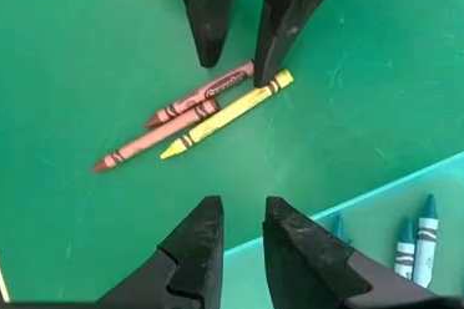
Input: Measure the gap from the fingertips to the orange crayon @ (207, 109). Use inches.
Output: roughly 5.7 inches
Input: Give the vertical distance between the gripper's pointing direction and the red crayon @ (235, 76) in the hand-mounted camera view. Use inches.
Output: up 0.4 inches
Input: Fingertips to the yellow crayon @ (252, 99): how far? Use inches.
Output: roughly 5.5 inches
